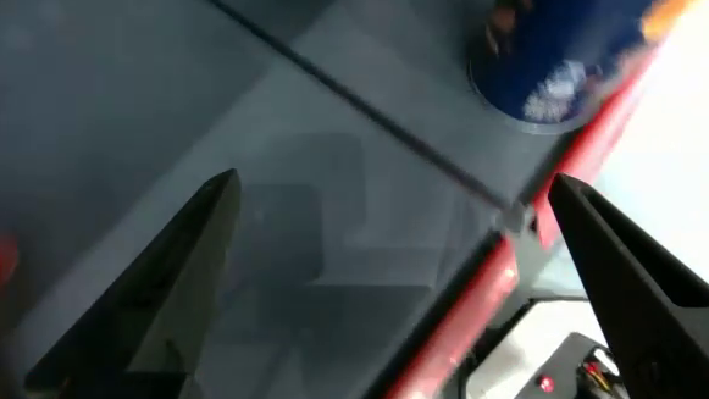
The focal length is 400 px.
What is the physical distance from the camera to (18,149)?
8.25 inches

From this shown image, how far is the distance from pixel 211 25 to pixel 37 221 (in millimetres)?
133

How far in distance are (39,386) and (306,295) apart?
0.386 ft

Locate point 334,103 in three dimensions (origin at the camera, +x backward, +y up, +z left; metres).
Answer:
(-0.207, 0.049, 0.010)

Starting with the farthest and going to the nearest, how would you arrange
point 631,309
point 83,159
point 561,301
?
point 561,301
point 83,159
point 631,309

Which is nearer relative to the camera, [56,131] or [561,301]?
[56,131]

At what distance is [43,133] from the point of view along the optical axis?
0.695ft

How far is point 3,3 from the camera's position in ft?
0.777

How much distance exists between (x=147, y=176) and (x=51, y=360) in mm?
147

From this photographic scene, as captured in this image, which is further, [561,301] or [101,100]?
[561,301]

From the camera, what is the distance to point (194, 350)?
9.2cm

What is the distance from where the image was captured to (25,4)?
9.34 inches

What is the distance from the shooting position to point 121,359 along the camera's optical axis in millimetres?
68

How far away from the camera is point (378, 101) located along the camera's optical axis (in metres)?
0.205

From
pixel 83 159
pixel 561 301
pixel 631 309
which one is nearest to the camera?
pixel 631 309

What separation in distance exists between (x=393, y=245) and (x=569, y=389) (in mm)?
861

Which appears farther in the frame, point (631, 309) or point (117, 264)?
point (117, 264)

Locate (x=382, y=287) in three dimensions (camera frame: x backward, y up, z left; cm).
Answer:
(-17.7, -3.9, -1.3)

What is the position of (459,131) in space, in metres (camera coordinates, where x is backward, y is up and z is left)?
(-0.197, 0.033, -0.052)

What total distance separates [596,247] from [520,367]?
33.62 inches

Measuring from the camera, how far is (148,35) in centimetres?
22.7

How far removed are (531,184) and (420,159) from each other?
0.054 metres

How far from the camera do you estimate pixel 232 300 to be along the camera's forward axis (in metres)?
0.180
